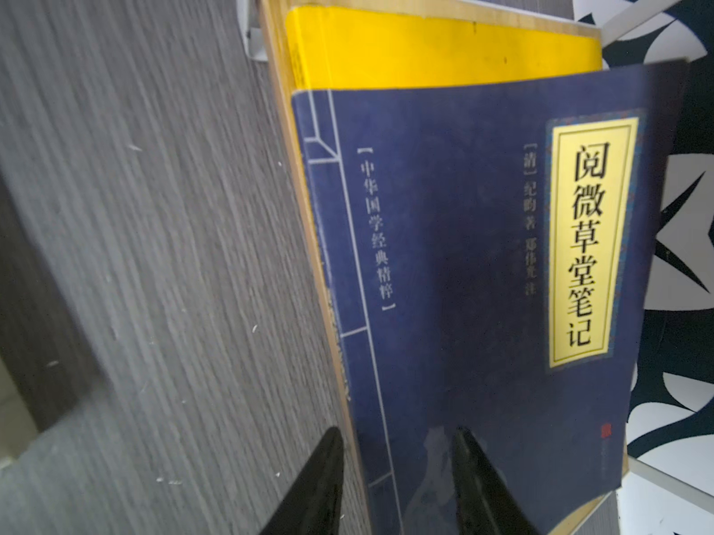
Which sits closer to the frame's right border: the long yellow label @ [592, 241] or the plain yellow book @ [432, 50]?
the long yellow label
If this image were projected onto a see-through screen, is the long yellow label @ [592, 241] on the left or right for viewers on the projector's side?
right
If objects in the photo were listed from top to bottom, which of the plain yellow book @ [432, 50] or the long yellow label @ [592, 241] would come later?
the long yellow label
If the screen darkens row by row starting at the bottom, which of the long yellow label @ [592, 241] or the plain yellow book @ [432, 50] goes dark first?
the long yellow label
